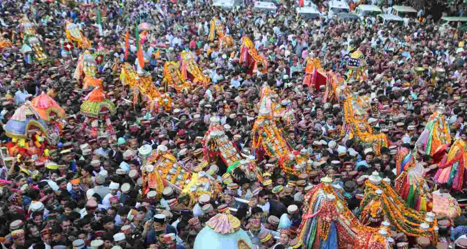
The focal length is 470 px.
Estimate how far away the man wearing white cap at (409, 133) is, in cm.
846.9
